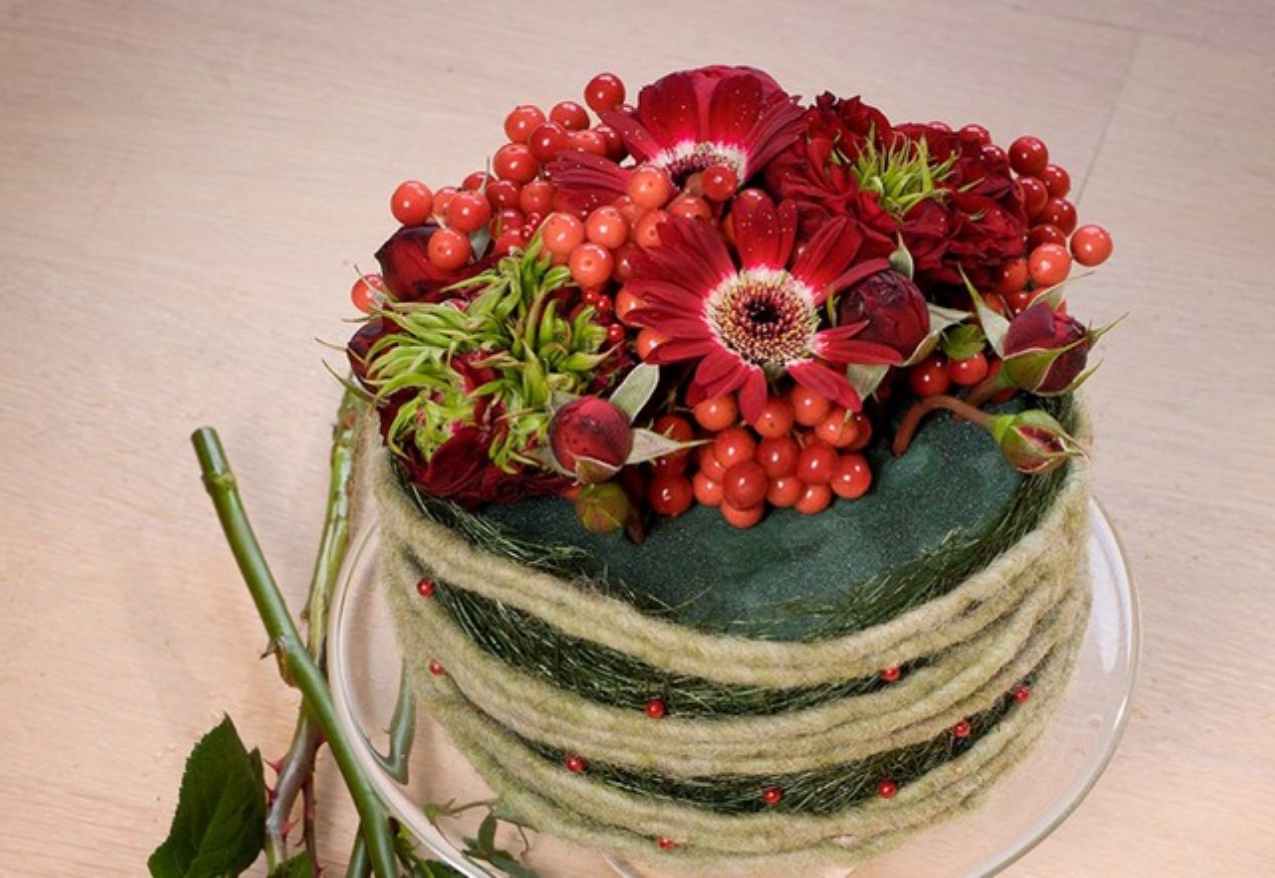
Relative to the camera, the red gerbera daisy located at (756, 305) sits at a depth of 65.3 cm.
The straight-line distance between the cake-shaped arrangement located at (732, 468) and the floral arrangement located at (720, 299) is 4.4 cm.
Measured in 3D, the distance from the spot at (951, 363) to the red gerbera daisy located at (756, 305) is 6.4 cm.
In camera coordinates, the floral arrangement located at (720, 299) has a depth of 65.4 cm.
From where the picture was taken, the cake-shaped arrangement located at (732, 468) is about 66.4 cm away.
